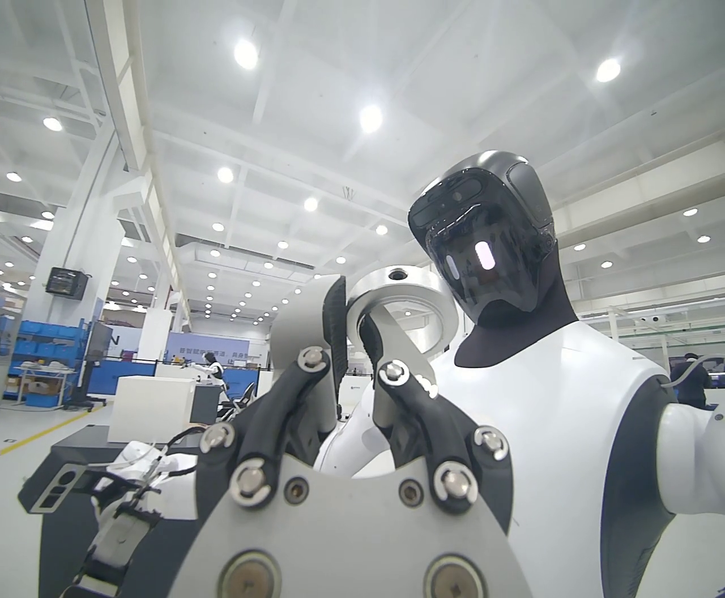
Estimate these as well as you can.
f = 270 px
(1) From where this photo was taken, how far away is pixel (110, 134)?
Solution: 4.34 metres
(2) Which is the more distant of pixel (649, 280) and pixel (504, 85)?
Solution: pixel (649, 280)
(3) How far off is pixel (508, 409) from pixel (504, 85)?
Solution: 4.43 metres
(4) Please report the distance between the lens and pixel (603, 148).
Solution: 3.47 metres
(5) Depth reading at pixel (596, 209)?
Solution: 3.86 metres
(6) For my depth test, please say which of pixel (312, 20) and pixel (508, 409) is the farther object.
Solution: pixel (312, 20)
